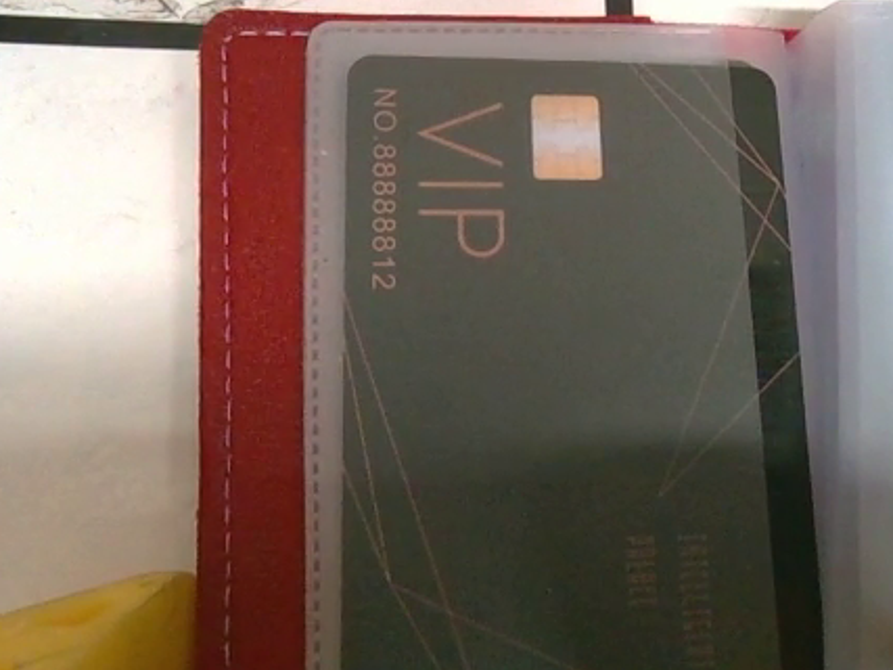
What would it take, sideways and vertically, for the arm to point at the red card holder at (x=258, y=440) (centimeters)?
left by 3.4 cm / up by 1.8 cm
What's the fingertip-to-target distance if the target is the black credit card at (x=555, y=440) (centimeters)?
2.0 cm
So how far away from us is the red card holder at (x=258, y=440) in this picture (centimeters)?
9.3 cm
